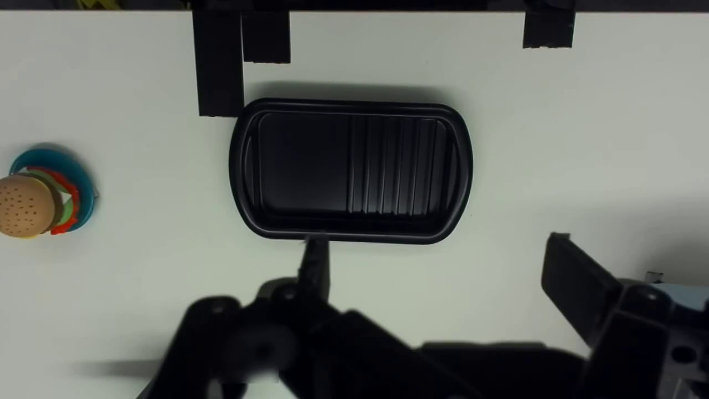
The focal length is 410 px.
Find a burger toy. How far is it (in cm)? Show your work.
Pixel: (47, 197)
Edge pixels: (47, 149), (47, 232)
Apparent span = 232 − 149 = 83 px
Real span ≈ 9.3 cm
Distance = focal length × real span / apparent span = 410 × 9.3 / 83 = 45.9 cm
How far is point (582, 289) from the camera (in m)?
0.133
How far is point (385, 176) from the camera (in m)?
0.460
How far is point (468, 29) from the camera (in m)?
0.419
